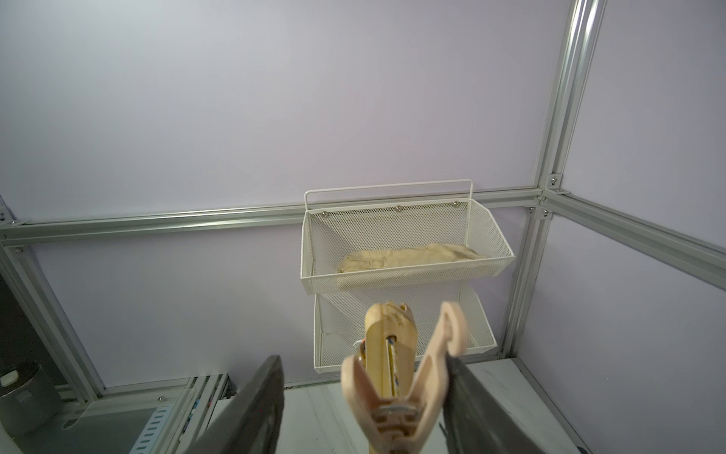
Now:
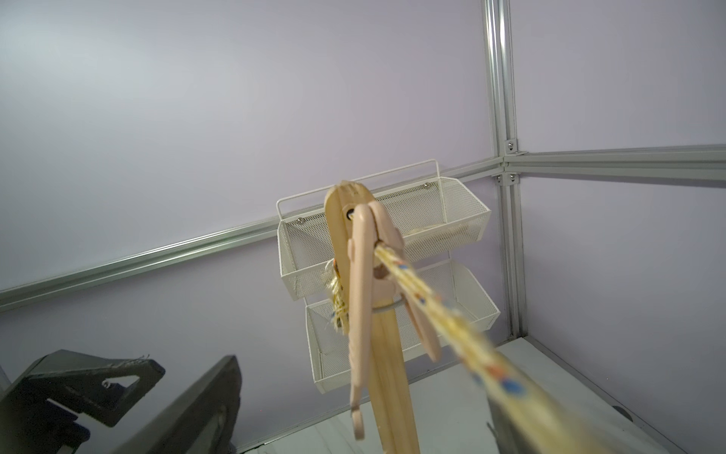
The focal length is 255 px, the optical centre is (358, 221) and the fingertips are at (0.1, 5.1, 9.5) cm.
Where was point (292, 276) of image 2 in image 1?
[311, 279]
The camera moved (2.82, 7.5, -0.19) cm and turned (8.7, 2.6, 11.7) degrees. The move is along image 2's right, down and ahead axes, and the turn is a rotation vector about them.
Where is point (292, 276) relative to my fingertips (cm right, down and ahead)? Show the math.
Same point in image 1: (311, 279)
Lens distortion: small
Without the rotation = (311, 279) rotated by (-8.7, -2.6, -11.7) degrees = (314, 332)
Disparity in y = 332 - 276 = 56 px
Pixels from centre = 332 - 221 = 111 px
Depth = (focal length * move down - pixels from centre * move ahead) / disparity = (255 * 7.5 - 111 * (-0.19)) / 56 = (1912.5 - (-21.09)) / 56 = 1933.59 / 56 = 34.5 cm
Right of the camera: about -9.0 cm
Down from the camera: about 6.9 cm
Offset = (right, down, depth) - fingertips = (-9.0, 6.9, 34.5) - (0.1, 5.1, 9.5) = (-9.1, 1.8, 25.0) cm
Between the fingers? no
